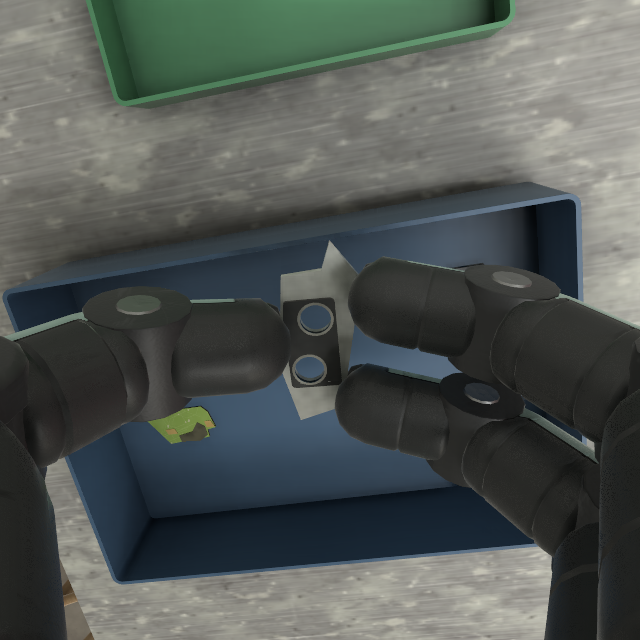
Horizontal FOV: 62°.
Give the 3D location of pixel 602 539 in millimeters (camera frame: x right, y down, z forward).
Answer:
(35, 28, 66)

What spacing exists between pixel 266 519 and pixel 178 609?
0.087 m

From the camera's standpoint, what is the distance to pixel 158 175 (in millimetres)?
203

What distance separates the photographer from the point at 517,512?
113mm

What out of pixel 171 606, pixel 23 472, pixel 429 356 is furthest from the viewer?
pixel 171 606

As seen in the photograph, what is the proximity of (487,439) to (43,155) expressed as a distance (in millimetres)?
189

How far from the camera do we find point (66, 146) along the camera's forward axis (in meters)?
0.201

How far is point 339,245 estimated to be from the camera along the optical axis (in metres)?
0.205

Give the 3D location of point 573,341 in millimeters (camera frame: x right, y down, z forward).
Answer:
(47, 4, 99)

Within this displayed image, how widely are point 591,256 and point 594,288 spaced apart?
0.043 feet

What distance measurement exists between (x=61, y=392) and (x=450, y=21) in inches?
6.54

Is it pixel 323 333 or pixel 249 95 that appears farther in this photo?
pixel 249 95

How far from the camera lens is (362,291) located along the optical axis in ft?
0.402

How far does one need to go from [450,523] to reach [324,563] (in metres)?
0.054

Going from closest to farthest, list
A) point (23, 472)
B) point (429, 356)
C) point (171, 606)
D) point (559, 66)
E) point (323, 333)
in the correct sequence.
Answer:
point (23, 472) < point (323, 333) < point (559, 66) < point (429, 356) < point (171, 606)

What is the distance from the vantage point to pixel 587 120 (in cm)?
18.6

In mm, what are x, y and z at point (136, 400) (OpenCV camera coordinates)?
(-39, 17, 112)

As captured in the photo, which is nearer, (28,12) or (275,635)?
(28,12)

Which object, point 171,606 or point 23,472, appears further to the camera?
point 171,606

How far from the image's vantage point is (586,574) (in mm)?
87

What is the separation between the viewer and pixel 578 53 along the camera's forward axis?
179 millimetres

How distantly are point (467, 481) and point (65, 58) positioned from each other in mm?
195

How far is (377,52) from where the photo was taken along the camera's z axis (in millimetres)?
165
